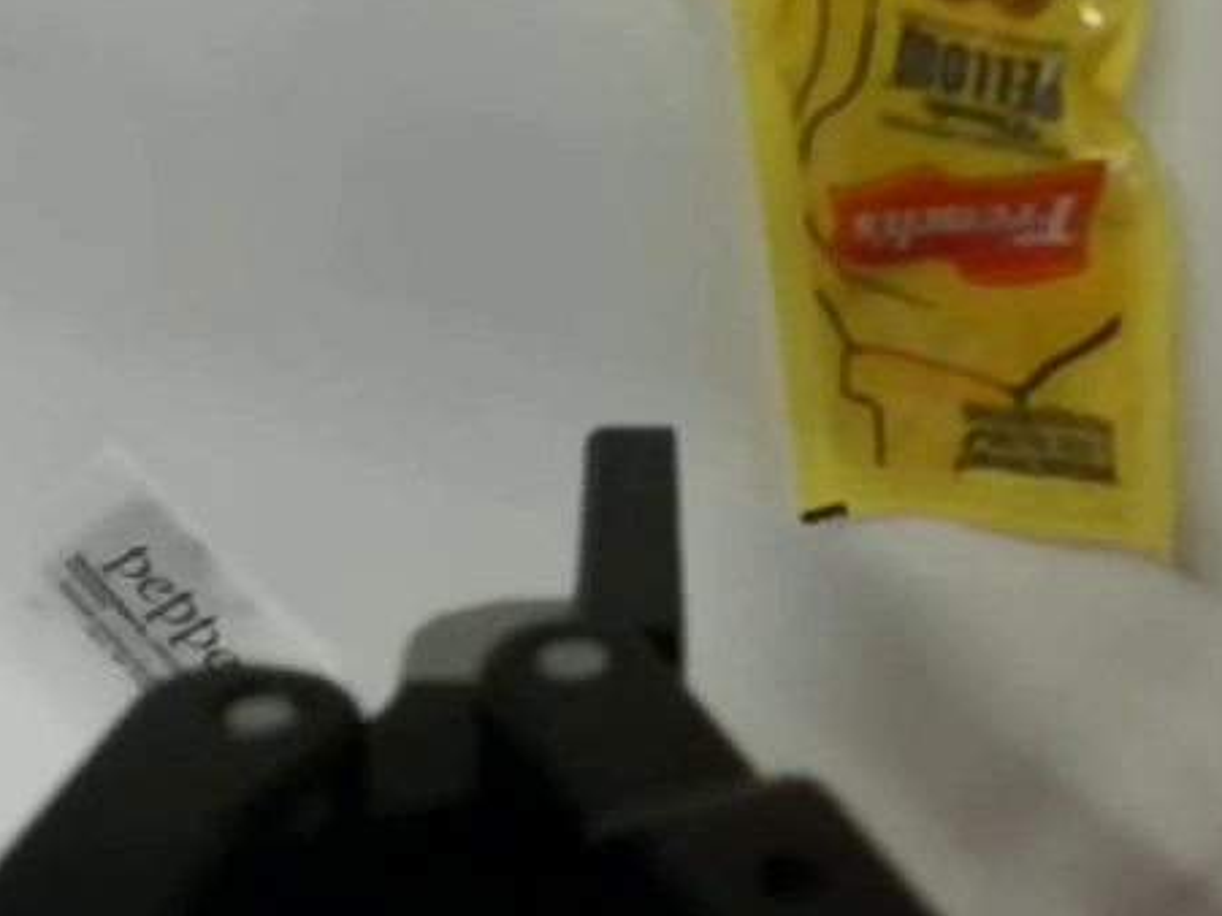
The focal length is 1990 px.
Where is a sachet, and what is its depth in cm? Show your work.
Pixel: (955, 120)
Opposite edges: (751, 153), (1137, 129)
Apparent size = sqrt((1137 - 751)**2 + (153 - 129)**2) = 387 px
Physical size ~ 3.4 cm
Distance from the camera = focal length * physical size / apparent size = 1990 * 3.4 / 387 = 17.5 cm
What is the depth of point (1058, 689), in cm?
20.2
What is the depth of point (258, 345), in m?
0.209
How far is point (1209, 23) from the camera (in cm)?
16.6
